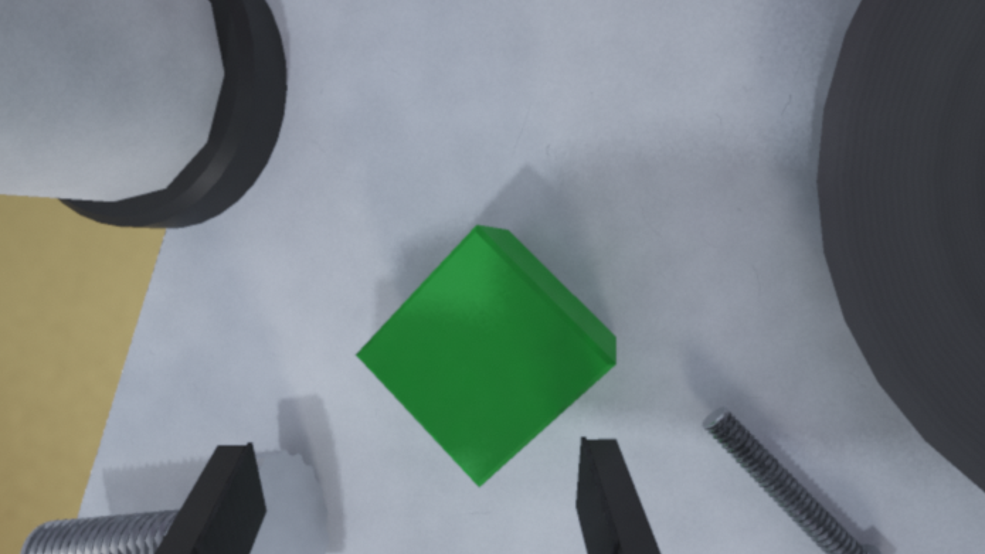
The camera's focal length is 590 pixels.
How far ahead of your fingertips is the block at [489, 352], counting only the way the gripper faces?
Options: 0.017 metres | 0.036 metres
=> 0.017 metres
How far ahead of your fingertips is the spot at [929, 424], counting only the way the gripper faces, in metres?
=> 0.011 metres
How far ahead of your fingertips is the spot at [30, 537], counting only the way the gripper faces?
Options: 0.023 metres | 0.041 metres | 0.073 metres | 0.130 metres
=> 0.041 metres
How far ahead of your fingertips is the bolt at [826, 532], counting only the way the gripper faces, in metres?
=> 0.013 metres
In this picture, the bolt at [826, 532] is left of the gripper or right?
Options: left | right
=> right
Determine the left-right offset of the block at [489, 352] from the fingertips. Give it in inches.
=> 0.6 inches right
